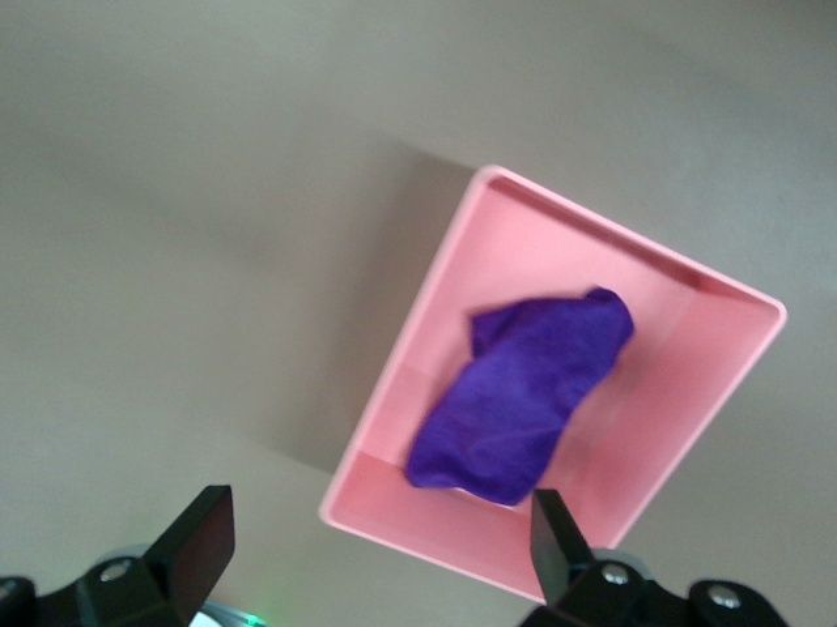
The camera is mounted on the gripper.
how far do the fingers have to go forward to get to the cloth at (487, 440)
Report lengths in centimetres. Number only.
30.8
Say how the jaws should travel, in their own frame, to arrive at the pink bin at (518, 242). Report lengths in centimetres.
right: 9.7, up: 9.1, forward: 28.6
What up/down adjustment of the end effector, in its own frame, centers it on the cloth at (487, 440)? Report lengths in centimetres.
down: 9.6
